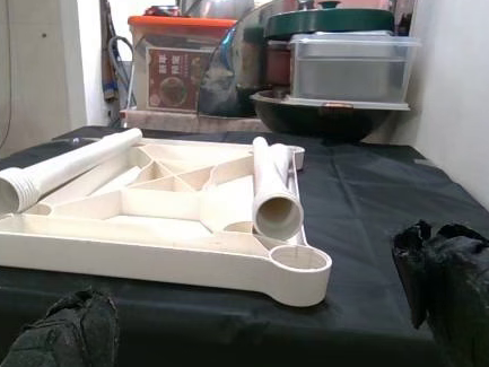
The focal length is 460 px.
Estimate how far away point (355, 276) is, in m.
0.432
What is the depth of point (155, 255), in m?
0.399
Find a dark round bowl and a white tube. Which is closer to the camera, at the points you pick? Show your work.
Dark round bowl: at (324, 113), depth ≈ 105.7 cm
White tube: at (12, 189), depth ≈ 45.7 cm
Compare the depths: 45.7 < 105.7
Closer: white tube
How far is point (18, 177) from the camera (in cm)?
46.1
